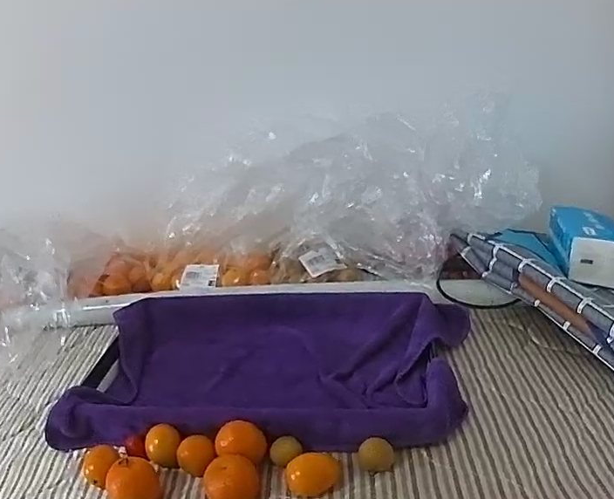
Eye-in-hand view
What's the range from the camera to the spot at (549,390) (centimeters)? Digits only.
44.7
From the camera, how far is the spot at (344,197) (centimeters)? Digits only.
68.9
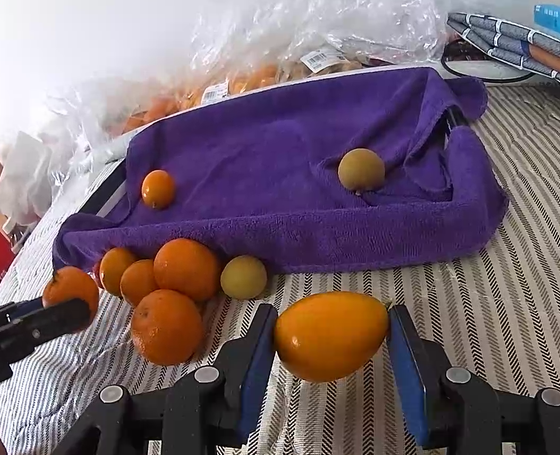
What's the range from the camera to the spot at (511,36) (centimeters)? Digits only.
21.8
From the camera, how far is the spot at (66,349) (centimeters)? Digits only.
20.0
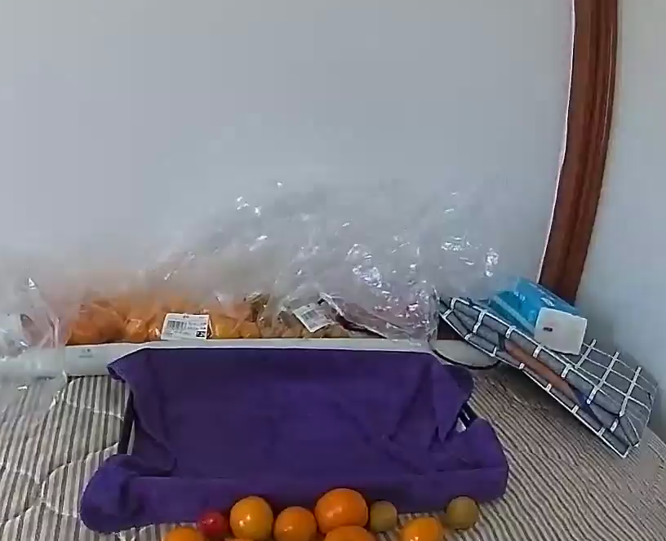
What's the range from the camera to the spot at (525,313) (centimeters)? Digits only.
67.3
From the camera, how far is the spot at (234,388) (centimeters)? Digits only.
50.2
